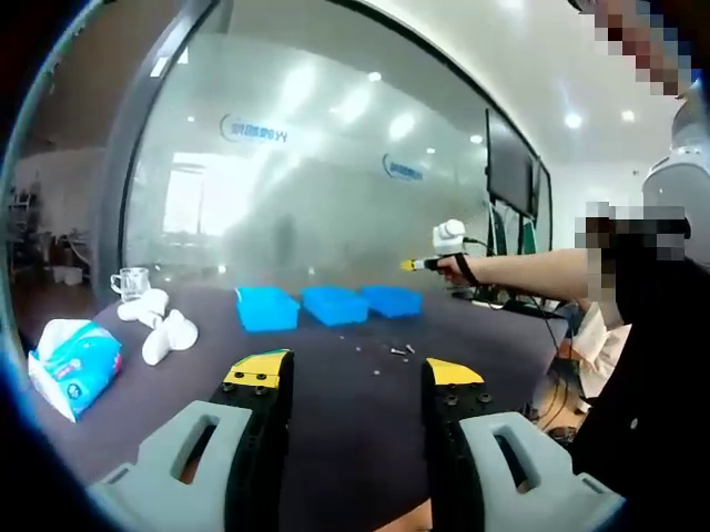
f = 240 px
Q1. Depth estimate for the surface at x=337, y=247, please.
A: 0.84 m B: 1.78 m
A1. A

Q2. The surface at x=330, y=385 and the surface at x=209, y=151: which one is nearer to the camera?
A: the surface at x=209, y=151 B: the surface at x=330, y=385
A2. B

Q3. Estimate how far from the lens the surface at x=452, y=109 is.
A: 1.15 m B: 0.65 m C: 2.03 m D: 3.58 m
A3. A

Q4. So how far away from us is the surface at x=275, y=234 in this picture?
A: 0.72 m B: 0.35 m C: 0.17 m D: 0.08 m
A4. A

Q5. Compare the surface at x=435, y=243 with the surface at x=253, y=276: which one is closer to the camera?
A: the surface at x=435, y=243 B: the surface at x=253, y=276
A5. A

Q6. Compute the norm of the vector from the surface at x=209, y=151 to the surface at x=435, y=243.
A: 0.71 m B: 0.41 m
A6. A

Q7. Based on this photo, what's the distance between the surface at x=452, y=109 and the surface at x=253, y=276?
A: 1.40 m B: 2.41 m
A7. A

